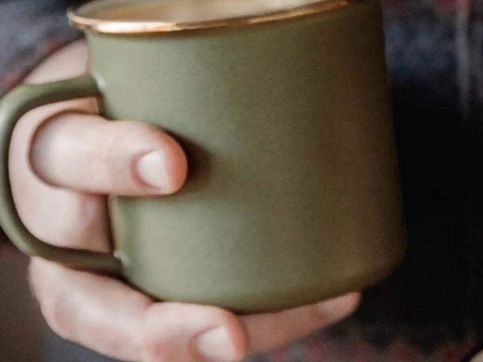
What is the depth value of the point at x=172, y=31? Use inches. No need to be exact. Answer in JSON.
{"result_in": 19}
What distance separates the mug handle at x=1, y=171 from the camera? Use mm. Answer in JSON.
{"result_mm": 526}
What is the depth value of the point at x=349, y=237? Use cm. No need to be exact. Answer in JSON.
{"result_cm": 52}
